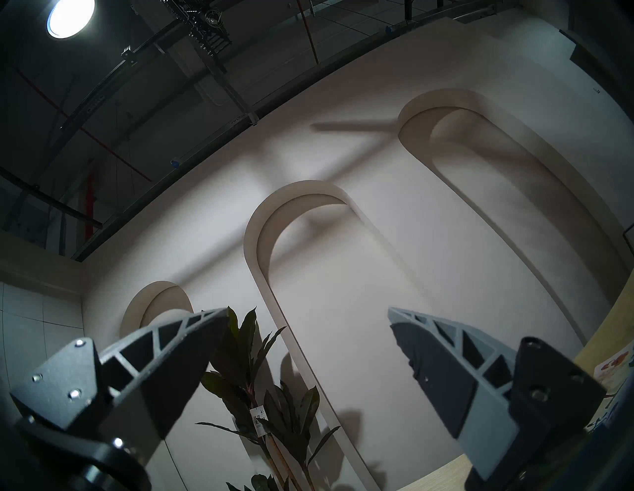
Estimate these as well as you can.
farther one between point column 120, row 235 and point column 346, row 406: point column 120, row 235
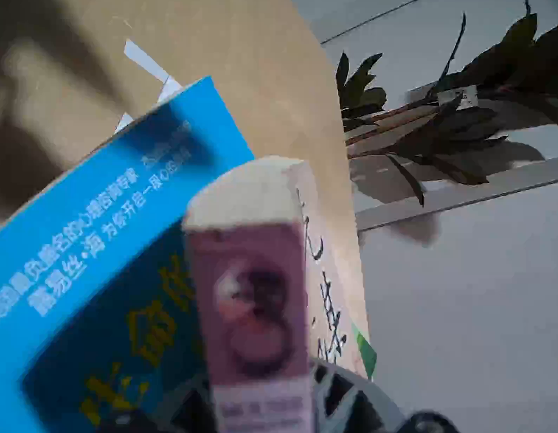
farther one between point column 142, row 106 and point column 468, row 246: point column 468, row 246
